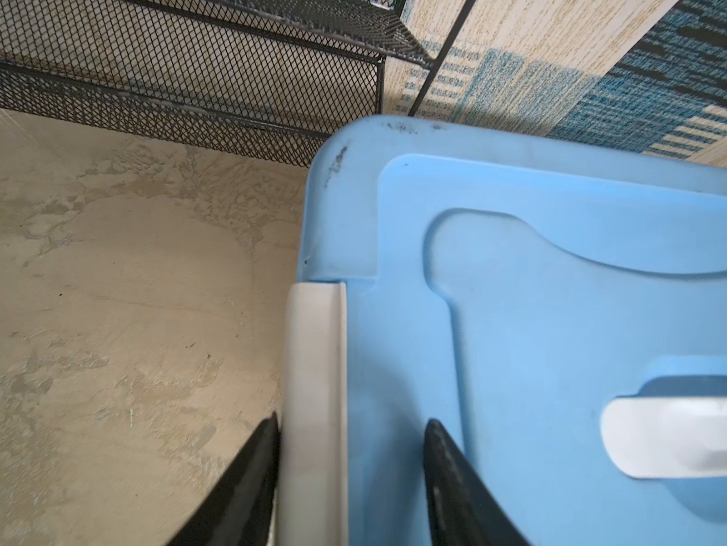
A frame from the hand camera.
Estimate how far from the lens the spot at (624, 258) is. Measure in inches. About 5.5 in.
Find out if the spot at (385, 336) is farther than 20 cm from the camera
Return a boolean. false
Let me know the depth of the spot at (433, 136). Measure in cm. It's roughly 12.7 cm from the lens.
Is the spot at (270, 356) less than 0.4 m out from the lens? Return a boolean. true
